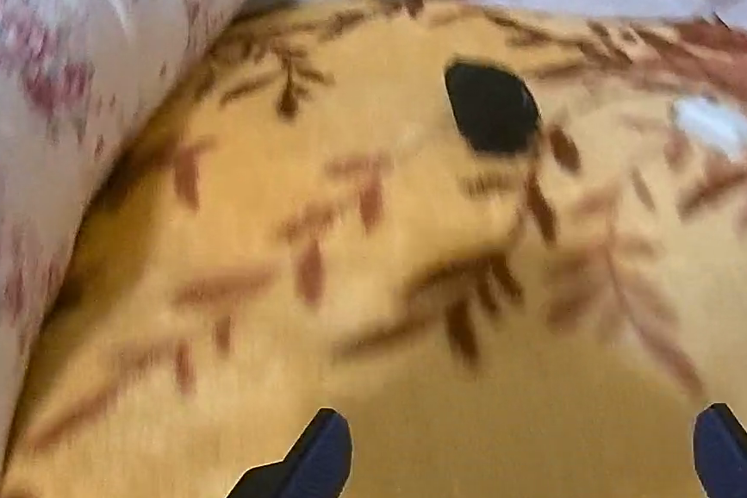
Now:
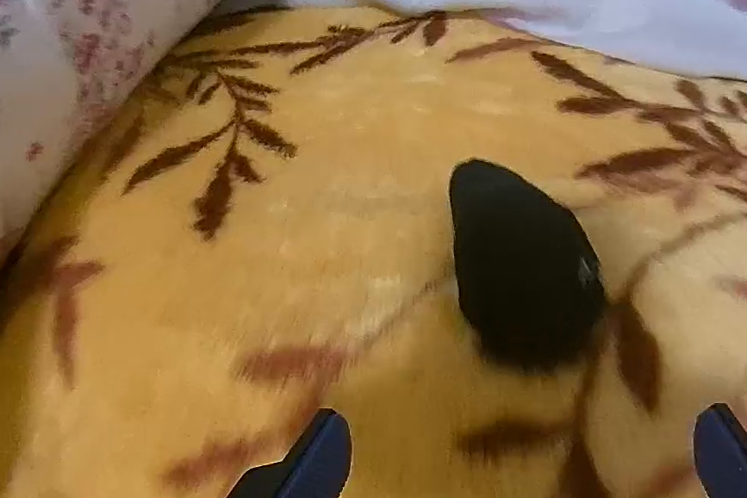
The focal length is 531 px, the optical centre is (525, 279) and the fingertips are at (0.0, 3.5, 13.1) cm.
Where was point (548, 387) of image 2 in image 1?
[512, 163]
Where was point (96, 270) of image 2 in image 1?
[207, 146]
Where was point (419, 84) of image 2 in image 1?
[411, 38]
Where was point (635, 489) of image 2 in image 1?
[570, 208]
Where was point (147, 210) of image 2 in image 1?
[240, 112]
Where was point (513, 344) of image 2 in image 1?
[490, 145]
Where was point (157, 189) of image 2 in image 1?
[244, 102]
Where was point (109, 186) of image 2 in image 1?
[205, 104]
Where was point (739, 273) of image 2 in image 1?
[631, 116]
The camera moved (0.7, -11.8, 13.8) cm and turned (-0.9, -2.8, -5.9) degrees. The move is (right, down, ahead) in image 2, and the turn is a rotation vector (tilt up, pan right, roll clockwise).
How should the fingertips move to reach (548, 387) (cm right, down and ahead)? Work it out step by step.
Same point in image 1: (512, 163)
Lens distortion: small
Without the rotation = (512, 163) rotated by (0.9, 2.8, 5.9) degrees = (550, 155)
Shift in y = 155 − 387 = -232 px
Pixels from centre = 155 − 279 = -124 px
Depth = (focal length × move down − pixels from centre × move ahead) / shift = (531 × (-11.8) − (-124) × 13.8) / (-232) = (-6265.8 − (-1711.2)) / (-232) = -4554.6 / (-232) = 19.6 cm
Right of the camera = (x − centre x) × depth / focal length = (548 − 525) × 19.6 / 531 = 0.8 cm
Down from the camera = (y − centre y) × depth / focal length = (387 − 279) × 19.6 / 531 = 4.0 cm
Offset = (right, down, depth) − fingertips = (0.8, 4.0, 19.6) − (0.0, 3.5, 13.1) = (0.8, 0.5, 6.5) cm
Would closing now pinch that exact spot? no
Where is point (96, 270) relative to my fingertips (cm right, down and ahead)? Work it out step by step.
Same point in image 1: (207, 146)
Lens distortion: too large to triangulate
Depth ≈ 19.5 cm
Right of the camera ≈ -20.9 cm
Down from the camera ≈ -0.5 cm
Offset = (right, down, depth) − fingertips = (-20.9, -0.5, 19.5) − (0.0, 3.5, 13.1) = (-20.9, -4.0, 6.4) cm
Would closing now pinch that exact spot? no
